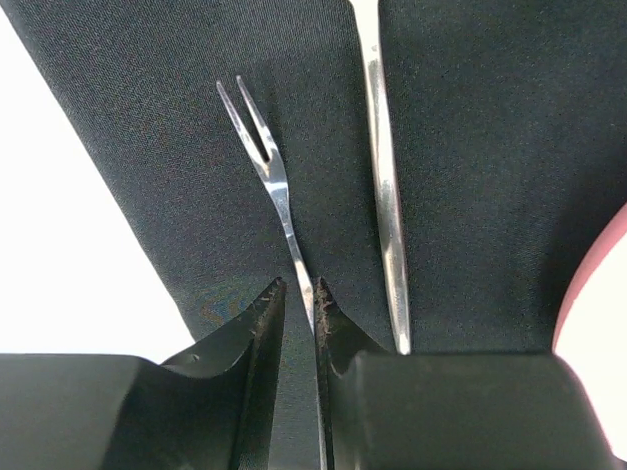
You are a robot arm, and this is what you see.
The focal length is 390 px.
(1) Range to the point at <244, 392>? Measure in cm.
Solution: 6.7 cm.
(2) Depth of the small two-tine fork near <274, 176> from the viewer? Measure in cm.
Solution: 12.7 cm.
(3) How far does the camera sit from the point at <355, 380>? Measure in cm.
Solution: 3.5 cm.
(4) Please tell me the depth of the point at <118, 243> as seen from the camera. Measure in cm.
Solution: 16.1 cm.
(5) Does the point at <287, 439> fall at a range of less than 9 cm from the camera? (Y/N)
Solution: N.
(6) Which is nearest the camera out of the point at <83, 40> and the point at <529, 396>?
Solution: The point at <529, 396>.
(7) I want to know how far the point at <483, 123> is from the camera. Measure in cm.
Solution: 11.1 cm.
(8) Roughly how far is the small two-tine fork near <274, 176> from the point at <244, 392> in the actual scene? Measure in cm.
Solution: 7.5 cm.
